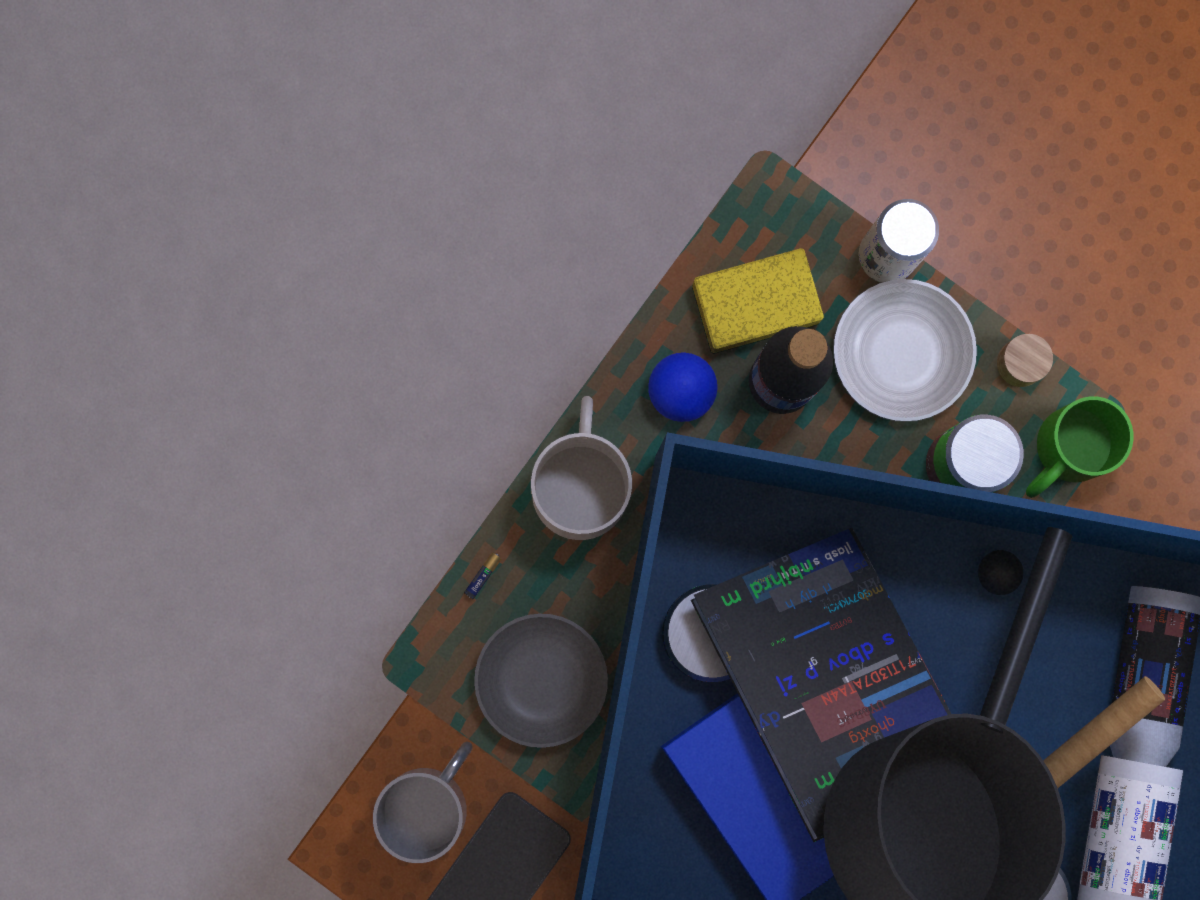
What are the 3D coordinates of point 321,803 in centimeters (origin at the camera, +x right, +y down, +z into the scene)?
(-34.0, 43.2, 310.3)

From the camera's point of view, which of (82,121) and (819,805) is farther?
(82,121)

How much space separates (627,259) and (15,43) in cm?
81.2

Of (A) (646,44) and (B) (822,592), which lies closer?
(B) (822,592)

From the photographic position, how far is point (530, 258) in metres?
3.17

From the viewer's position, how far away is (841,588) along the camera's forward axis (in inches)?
85.92

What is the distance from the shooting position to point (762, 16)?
320.0cm

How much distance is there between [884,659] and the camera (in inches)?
85.21

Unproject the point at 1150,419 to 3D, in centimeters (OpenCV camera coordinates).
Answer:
(49.2, -2.7, 226.7)

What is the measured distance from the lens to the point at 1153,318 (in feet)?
7.46

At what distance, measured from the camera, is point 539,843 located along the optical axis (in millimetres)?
2216

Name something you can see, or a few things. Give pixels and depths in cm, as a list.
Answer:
- book (818, 663): 215.3 cm
- bowl (541, 680): 223.2 cm

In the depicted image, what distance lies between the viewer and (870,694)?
2.15m

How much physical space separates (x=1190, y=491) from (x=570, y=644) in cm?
56.9

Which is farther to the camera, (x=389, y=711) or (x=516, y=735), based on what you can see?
(x=389, y=711)

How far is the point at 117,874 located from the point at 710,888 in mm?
1115

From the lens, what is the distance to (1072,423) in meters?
2.26

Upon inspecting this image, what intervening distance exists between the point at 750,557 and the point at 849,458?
12.5 cm
